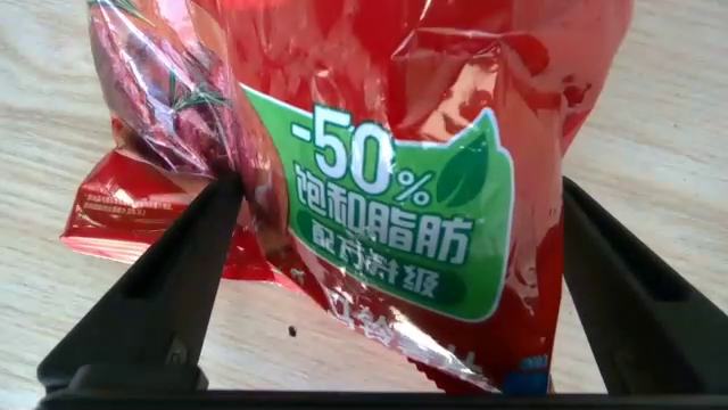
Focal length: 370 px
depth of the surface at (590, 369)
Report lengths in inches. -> About 6.5 in.
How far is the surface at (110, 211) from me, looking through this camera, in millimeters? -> About 136 mm.
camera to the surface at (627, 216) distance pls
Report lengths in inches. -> About 6.1 in.
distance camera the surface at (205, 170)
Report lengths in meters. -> About 0.125 m.
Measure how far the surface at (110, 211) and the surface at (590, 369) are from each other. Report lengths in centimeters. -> About 21.0 cm.
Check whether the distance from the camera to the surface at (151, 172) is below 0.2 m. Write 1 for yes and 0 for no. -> 1
